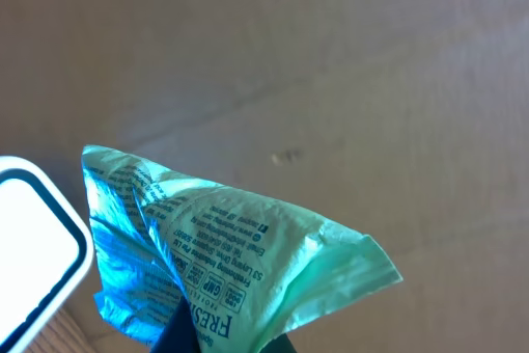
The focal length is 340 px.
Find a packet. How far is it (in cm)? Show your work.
Location: (198, 240)
Edge pixels: (200, 349), (249, 192)
Apparent size = sqrt((249 - 200)^2 + (349 - 192)^2) = 164 px
Real size ≈ 4.0 cm
Distance = focal length * real size / apparent size = 340 * 4.0 / 164 = 8.3 cm
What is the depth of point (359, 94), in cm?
21.7
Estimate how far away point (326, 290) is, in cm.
7.9
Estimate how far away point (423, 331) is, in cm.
27.4
